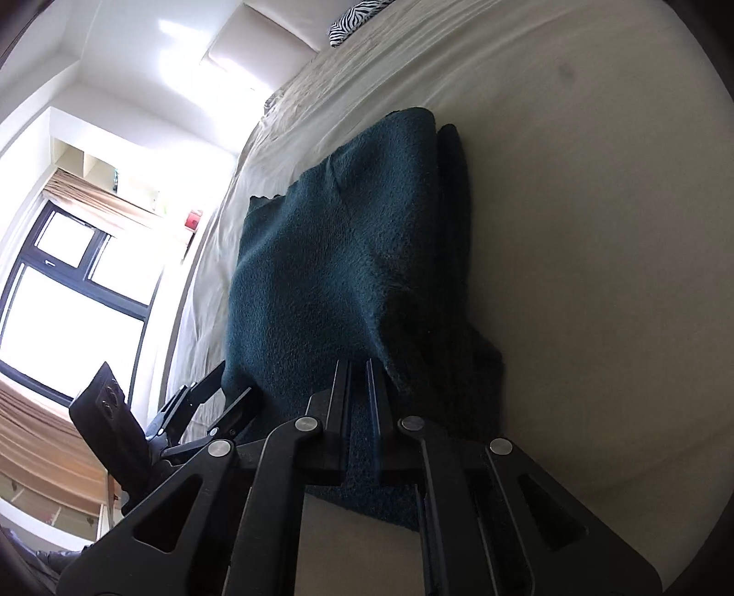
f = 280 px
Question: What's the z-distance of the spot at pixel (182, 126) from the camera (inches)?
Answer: Its depth is about 66.0 inches.

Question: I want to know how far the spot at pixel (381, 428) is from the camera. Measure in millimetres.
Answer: That's 85 millimetres.

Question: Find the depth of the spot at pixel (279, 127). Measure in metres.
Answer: About 0.918 metres.

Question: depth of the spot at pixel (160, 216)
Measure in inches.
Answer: The camera is 78.6 inches from the spot at pixel (160, 216).

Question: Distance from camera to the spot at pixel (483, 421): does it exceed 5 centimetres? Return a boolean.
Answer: True

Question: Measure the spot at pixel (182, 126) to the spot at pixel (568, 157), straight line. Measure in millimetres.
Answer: My estimate is 2509 millimetres.

